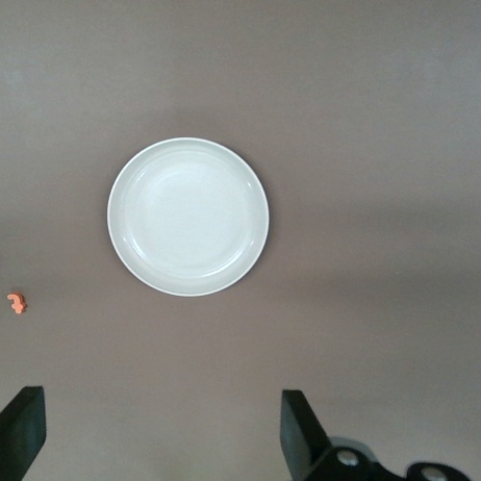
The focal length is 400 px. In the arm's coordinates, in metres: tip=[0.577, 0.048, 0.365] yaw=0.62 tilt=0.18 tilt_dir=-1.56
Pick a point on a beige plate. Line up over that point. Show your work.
Beige plate: at (188, 218)
Spot straight below the gripper: (210, 223)
Error right in the image: about -0.028 m
Error up in the image: about 0.007 m
Image right, in the arm's axes = (cos(yaw), sin(yaw)) = (cos(0.62), sin(0.62)) = (0.814, 0.581)
Image up, in the arm's axes = (-sin(yaw), cos(yaw)) = (-0.581, 0.814)
Move = error right * image right + error up * image up = -0.028 * (0.814, 0.581) + 0.007 * (-0.581, 0.814) = (-0.027, -0.011) m
Target = tip + move = (0.577, 0.048) + (-0.027, -0.011) = (0.550, 0.037) m
Distance to move = sqrt((-0.027)^2 + (-0.011)^2) = 0.029 m
Lined up before the move (within 0.02 m)? 0.029 >= 0.02, so no
